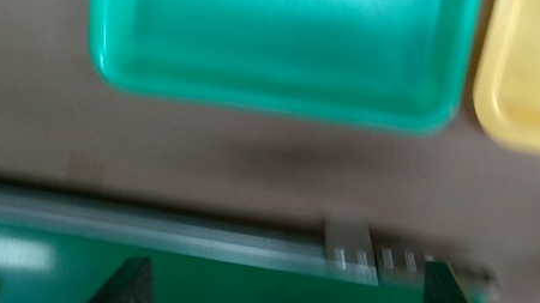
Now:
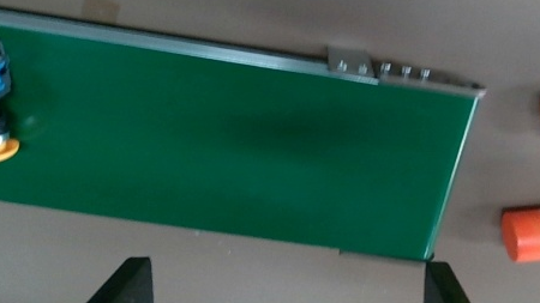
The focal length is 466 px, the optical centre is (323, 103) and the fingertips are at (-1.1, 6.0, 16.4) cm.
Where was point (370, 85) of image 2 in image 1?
[371, 286]
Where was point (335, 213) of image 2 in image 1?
out of view
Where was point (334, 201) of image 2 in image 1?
out of view
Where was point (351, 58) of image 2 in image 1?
[349, 235]
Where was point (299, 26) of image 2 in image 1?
[294, 196]
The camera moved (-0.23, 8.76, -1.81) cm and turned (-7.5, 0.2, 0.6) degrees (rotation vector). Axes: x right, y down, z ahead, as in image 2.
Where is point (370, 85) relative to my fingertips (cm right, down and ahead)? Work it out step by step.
In image 1: (371, 286)
Lens distortion: small
Corrected for the turn = (371, 286) rotated by (7.5, -0.2, -0.6) degrees = (369, 218)
Shift in y = 218 - 85 = 133 px
Pixels from centre = 218 - 103 = 115 px
Depth = (focal length * move down - pixels from centre * move ahead) / shift = (466 * 8.76 - 115 * (-1.81)) / 133 = (4082.16 - (-208.15)) / 133 = 4290.31 / 133 = 32.3 cm
Right of the camera = (x - centre x) * depth / focal length = (370 - 323) * 32.3 / 466 = 3.3 cm
Down from the camera = (y - centre y) * depth / focal length = (85 - 103) * 32.3 / 466 = -1.2 cm
Offset = (right, down, depth) - fingertips = (3.3, -1.2, 32.3) - (-1.1, 6.0, 16.4) = (4.4, -7.2, 15.9) cm
Between the fingers? no
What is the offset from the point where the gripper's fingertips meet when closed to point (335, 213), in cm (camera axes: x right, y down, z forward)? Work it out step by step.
In image 1: out of view, so can't triangulate
Depth: about 36.9 cm
Right of the camera = (x - centre x) * depth / focal length = (335 - 323) * 36.9 / 466 = 1.0 cm
Down from the camera = (y - centre y) * depth / focal length = (213 - 103) * 36.9 / 466 = 8.7 cm
Offset = (right, down, depth) - fingertips = (1.0, 8.7, 36.9) - (-1.1, 6.0, 16.4) = (2.1, 2.7, 20.5) cm
Between the fingers? no
